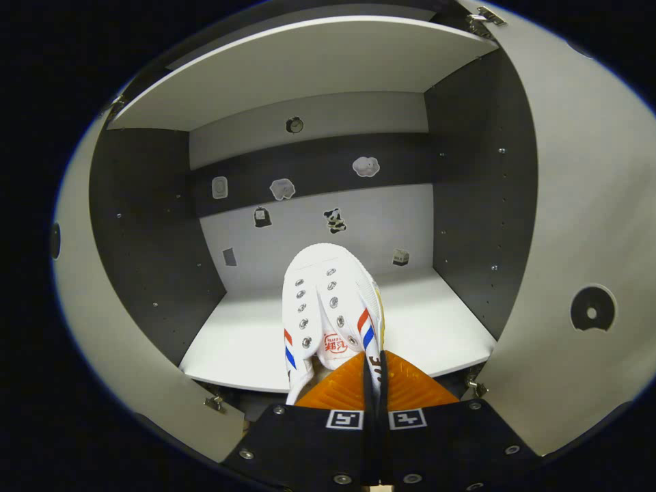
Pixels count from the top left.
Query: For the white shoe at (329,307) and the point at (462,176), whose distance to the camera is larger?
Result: My answer is the point at (462,176).
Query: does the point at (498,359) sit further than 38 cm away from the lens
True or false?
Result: False.
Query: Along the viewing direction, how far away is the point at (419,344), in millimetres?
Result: Maybe 265 mm.
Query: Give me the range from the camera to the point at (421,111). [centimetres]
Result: It's about 33.5 cm away.
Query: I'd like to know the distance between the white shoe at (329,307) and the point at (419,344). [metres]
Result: Around 0.188 m, point to point.
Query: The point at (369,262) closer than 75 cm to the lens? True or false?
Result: True.
